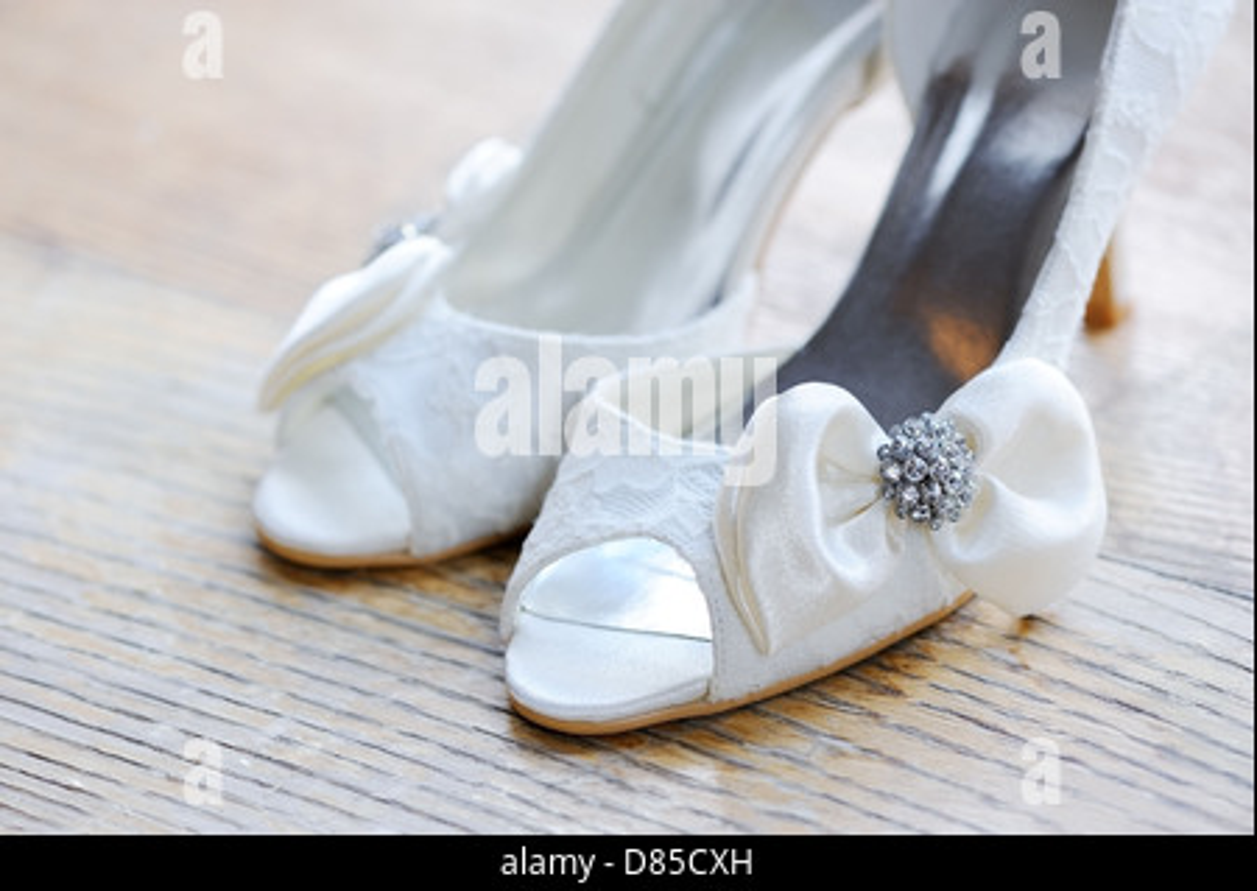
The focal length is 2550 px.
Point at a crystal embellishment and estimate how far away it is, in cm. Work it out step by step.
Position in the image: (928, 470)
Endpoints: (914, 417), (939, 529)
Apparent size = √((939 - 914)² + (529 - 417)²) = 115 px
Actual size ≈ 2.2 cm
Distance = focal length × actual size / apparent size = 2550 × 2.2 / 115 = 48.8 cm
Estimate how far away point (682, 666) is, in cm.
48.8
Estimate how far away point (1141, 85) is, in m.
0.52
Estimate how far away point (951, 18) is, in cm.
56.4
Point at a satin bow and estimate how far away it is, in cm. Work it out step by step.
Position in the image: (864, 534)
Endpoints: (719, 543), (1099, 470)
Apparent size = √((1099 - 719)² + (543 - 470)²) = 387 px
Actual size ≈ 7.3 cm
Distance = focal length × actual size / apparent size = 2550 × 7.3 / 387 = 48.1 cm
